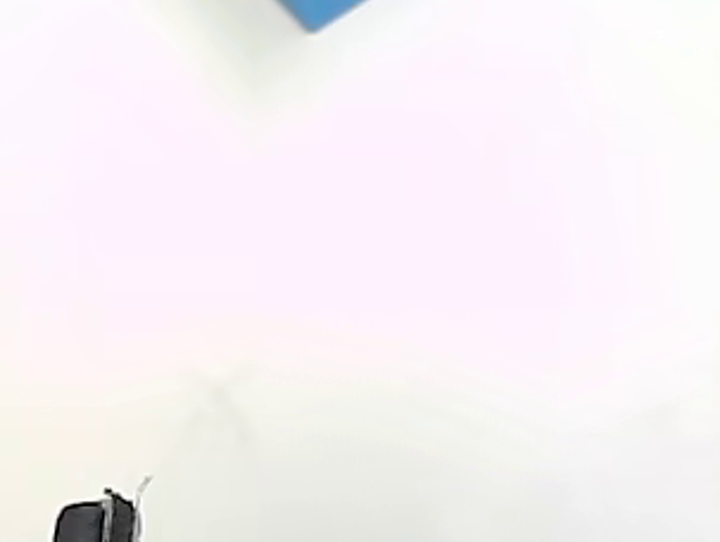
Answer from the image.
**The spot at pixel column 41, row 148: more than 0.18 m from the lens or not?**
Yes.

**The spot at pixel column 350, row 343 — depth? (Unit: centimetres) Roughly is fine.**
Its depth is about 27 cm.

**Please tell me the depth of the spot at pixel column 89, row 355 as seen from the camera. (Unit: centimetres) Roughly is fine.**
Looks like 26 cm.

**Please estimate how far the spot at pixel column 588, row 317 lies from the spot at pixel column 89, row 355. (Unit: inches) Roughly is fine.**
approx 3 in

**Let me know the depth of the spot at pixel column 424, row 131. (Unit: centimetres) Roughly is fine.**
Approximately 28 cm.

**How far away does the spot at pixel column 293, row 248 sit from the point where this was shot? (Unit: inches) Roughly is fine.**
Close to 11 in.

